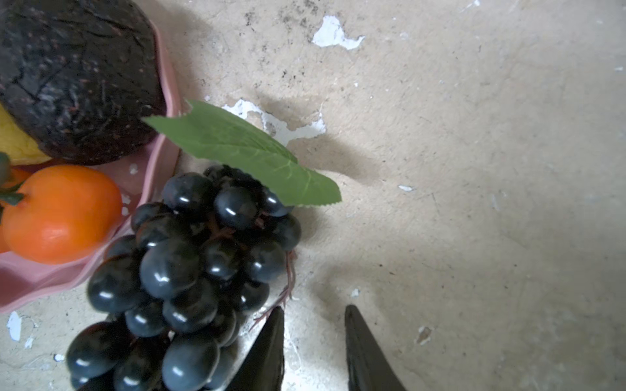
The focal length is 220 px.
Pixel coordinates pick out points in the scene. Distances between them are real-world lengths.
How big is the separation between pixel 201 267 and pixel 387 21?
0.162 meters

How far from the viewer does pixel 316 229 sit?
12.5 cm

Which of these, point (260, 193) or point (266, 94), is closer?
point (260, 193)

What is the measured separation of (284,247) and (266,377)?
0.047m

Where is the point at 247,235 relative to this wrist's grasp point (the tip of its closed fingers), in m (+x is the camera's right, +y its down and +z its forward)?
(-0.029, -0.034, 0.002)

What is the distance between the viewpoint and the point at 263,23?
0.147m

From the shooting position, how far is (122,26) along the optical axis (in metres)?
0.102

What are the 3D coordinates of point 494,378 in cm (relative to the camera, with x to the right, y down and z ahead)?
(8.7, 8.1, 10.4)

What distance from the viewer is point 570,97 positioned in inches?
4.54

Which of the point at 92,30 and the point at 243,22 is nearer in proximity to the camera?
the point at 92,30

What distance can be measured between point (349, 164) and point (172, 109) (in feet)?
0.334

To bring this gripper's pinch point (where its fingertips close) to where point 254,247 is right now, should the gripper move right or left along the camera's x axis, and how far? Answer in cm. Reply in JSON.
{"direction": "left", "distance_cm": 2.4}

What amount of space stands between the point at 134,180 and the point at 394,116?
6.32 inches

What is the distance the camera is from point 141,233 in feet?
0.271

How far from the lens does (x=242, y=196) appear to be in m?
0.093

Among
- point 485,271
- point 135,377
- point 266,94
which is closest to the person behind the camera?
point 135,377

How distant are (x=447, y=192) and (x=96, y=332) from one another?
0.167 metres

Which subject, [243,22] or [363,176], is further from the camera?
[243,22]

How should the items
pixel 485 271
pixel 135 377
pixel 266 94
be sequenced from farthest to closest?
pixel 266 94 > pixel 485 271 > pixel 135 377

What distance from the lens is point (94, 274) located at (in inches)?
2.95

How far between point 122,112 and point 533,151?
0.679ft

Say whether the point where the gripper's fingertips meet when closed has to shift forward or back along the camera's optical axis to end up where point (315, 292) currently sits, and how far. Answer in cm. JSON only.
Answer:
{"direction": "forward", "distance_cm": 2.5}

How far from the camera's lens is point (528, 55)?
0.121 meters

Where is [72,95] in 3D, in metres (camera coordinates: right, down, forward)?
(-0.098, -0.038, 0.089)

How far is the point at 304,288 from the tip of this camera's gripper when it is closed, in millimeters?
27

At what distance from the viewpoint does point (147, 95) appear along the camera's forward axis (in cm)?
11.3

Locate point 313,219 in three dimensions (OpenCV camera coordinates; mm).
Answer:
(1, 13, 126)
